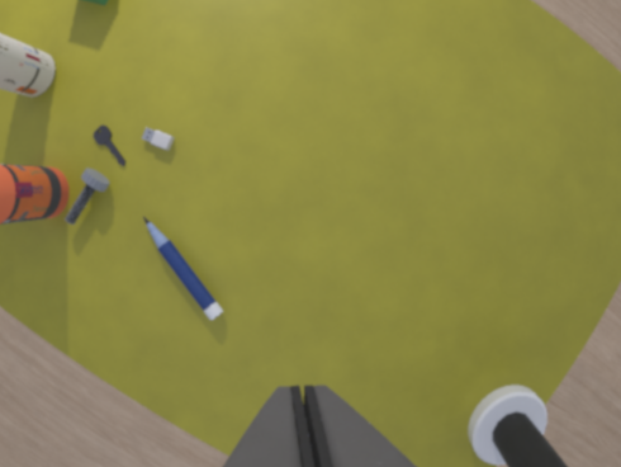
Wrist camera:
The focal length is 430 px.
in-plane offset from the gripper's centerline to the key at pixel (108, 142) = 15.8 cm to the left, 7.4 cm up
alignment offset from the gripper's centerline to the bottle at pixel (4, 194) = 22.5 cm to the left, 3.4 cm up
three-part gripper move to the USB stick at pixel (157, 138) = 10.2 cm to the left, 7.4 cm up, 33.4 cm forward
left or right from the gripper to the marker at pixel (184, 273) = Left
lateral correction for the bolt at pixel (93, 183) = Left
Tool tip up/down in camera frame to the bolt at pixel (93, 183) = Up
measured depth of the spot at pixel (307, 189) = 38.6 cm
